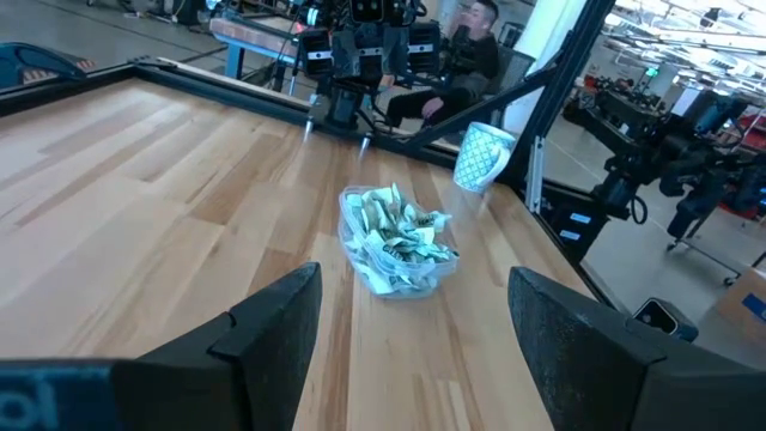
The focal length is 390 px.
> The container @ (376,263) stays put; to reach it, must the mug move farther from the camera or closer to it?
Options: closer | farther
closer
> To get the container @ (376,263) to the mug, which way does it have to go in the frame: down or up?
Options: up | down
up
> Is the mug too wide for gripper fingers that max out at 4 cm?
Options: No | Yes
Yes
